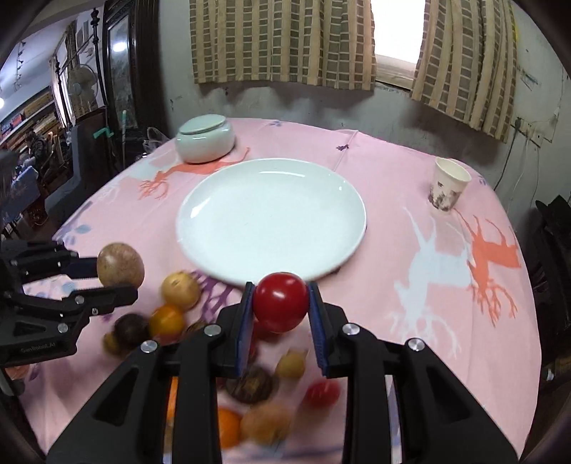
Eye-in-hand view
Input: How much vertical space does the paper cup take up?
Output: about 7.9cm
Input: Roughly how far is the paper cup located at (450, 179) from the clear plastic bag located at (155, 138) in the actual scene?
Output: about 140.8cm
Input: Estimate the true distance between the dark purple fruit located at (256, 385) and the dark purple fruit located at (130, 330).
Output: about 14.3cm
